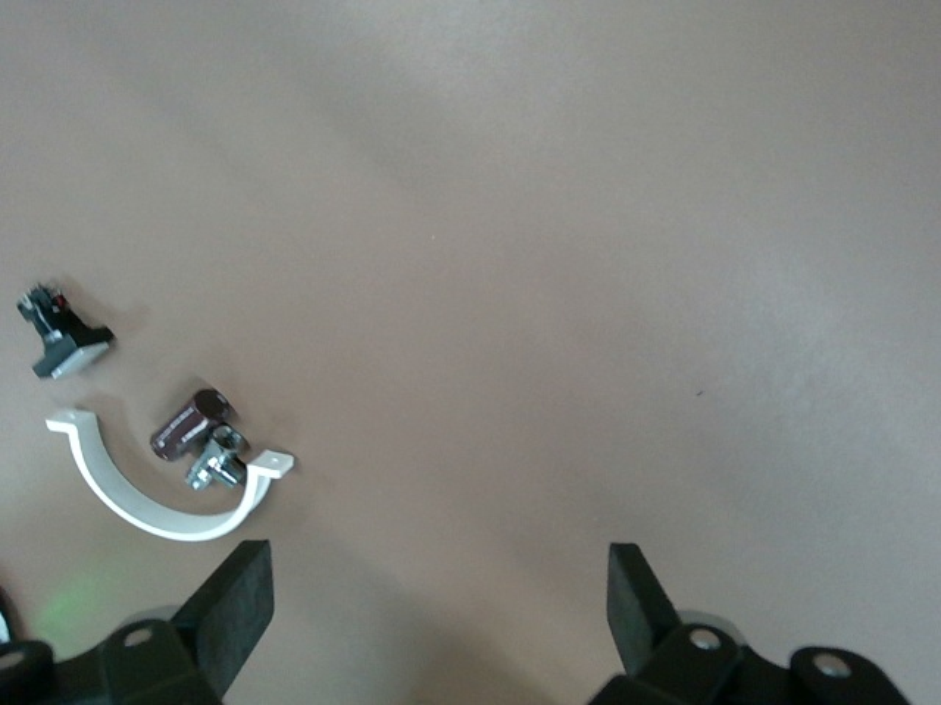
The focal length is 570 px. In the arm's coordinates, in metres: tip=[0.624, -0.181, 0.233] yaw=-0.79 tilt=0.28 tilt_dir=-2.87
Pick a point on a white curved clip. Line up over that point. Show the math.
White curved clip: pixel (128, 503)
Going straight down, the gripper lands at: (506, 338)
Offset right in the image ≈ -0.317 m
Offset up in the image ≈ -0.148 m
Image right, in the arm's axes = (cos(yaw), sin(yaw)) = (cos(-0.79), sin(-0.79)) = (0.704, -0.710)
Image up, in the arm's axes = (-sin(yaw), cos(yaw)) = (0.710, 0.704)
Move = offset right × image right + offset up × image up = -0.317 × (0.704, -0.710) + (-0.148) × (0.710, 0.704) = (-0.328, 0.121) m
Goal = tip + move = (0.624, -0.181) + (-0.328, 0.121) = (0.296, -0.060) m
Length of the move = √((-0.328)² + 0.121²) = 0.350 m
Lined up before moving (within 0.02 m)? 0.350 ≥ 0.02, so no
